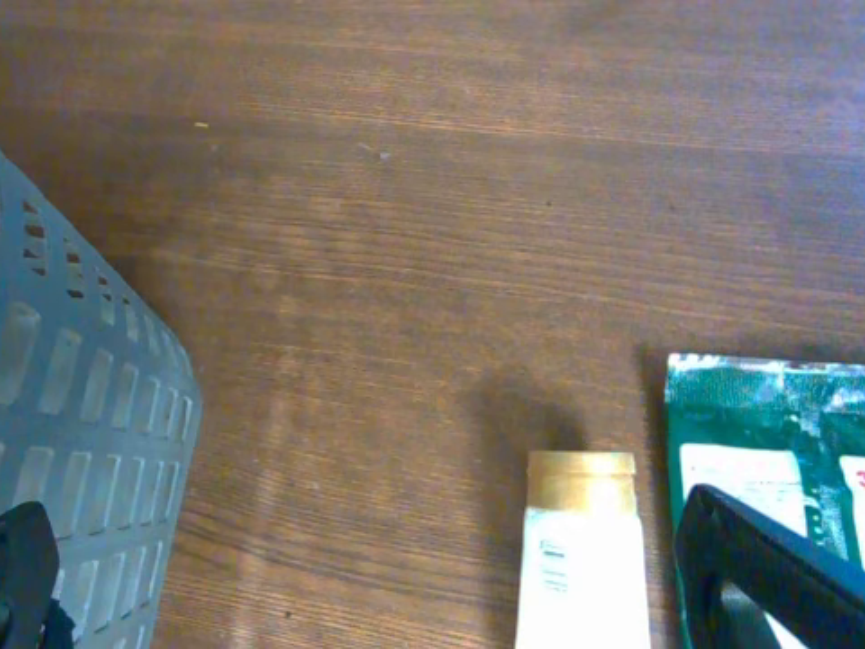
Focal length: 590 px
How far do I shift left or right to line up with the thin green packet?
Answer: 21.5cm to the right
Find the distance between the thin green packet and the camera.
Answer: 27.9cm
